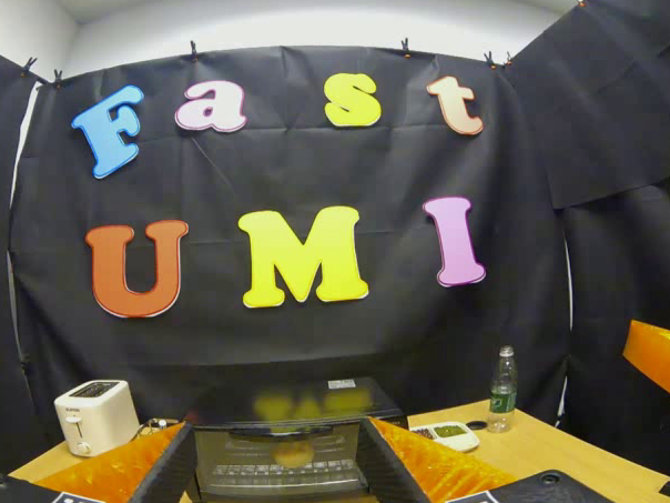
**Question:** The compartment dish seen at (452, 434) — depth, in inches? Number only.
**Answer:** 24.0

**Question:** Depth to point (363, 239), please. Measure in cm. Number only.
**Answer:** 95.5

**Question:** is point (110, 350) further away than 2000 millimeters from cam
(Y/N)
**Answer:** N

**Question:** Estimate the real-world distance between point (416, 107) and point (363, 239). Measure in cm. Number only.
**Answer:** 54.7

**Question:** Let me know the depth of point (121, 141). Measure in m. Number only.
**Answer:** 0.885

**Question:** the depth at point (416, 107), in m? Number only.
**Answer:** 1.059

